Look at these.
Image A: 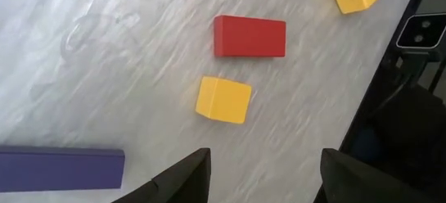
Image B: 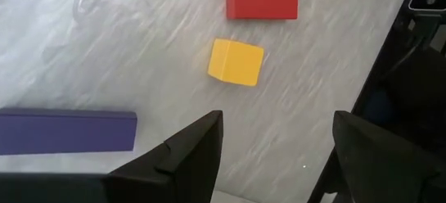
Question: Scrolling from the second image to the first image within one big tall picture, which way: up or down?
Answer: up

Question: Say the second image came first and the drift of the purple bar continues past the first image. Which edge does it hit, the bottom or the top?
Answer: the bottom

